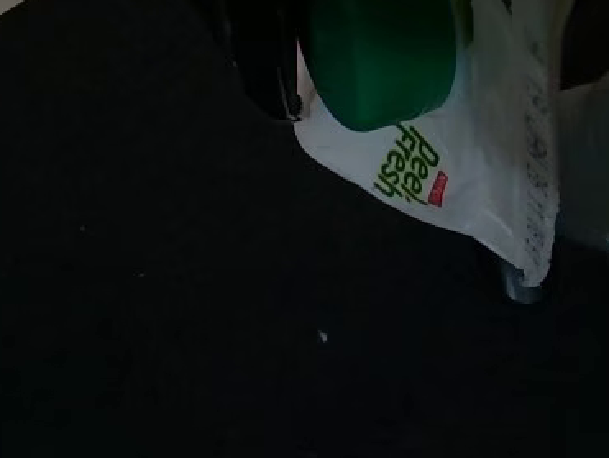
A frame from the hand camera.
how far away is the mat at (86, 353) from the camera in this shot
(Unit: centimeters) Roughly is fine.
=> 60 centimeters.
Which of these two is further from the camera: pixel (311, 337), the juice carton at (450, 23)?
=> Pixel (311, 337).
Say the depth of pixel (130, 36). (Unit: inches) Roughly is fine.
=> 26 inches.
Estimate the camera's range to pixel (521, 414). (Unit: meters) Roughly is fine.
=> 0.53 meters.
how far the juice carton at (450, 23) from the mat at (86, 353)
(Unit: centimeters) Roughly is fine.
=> 59 centimeters.
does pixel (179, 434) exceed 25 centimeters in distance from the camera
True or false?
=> True.
